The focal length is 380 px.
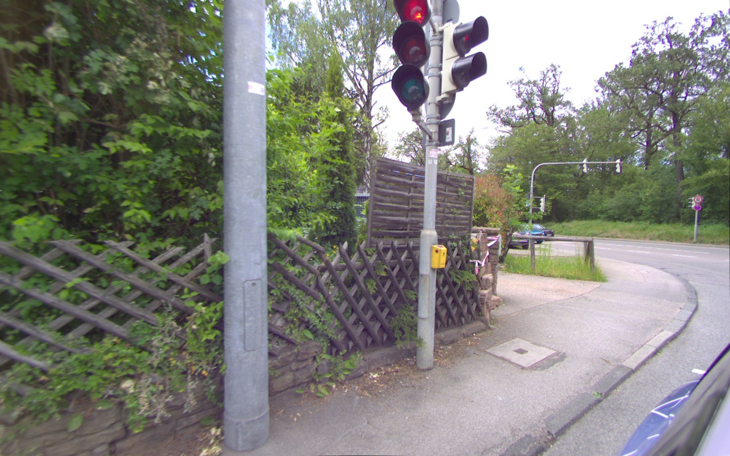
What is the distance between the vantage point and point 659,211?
125ft

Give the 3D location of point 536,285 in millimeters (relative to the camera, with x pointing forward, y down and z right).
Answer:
(7927, 1244, 3698)

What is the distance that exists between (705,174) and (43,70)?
42.0 meters

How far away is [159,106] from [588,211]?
52.2m

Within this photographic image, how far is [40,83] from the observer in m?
1.89

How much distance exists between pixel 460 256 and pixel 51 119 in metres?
3.85

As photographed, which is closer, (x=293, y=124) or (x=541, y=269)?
(x=293, y=124)

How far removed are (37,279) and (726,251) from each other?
95.5 feet

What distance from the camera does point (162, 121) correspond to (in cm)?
227

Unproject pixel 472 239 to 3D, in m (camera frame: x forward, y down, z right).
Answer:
(4.48, 0.19, 1.33)

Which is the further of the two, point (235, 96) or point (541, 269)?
point (541, 269)

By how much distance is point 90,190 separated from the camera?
7.17ft

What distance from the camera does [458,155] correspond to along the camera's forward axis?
2356 inches

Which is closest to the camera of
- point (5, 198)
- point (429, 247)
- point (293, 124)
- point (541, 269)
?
point (5, 198)

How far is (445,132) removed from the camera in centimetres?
348

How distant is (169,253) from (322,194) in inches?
95.4

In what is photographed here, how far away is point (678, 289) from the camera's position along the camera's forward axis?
8.43 meters

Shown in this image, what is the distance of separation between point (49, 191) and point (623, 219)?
4970 cm

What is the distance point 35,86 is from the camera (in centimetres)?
187

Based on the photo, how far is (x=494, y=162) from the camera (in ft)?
161

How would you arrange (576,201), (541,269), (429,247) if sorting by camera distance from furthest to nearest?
(576,201) → (541,269) → (429,247)

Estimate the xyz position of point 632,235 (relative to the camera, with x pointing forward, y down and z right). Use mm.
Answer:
(33208, 1015, 23967)

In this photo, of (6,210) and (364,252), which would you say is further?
(364,252)
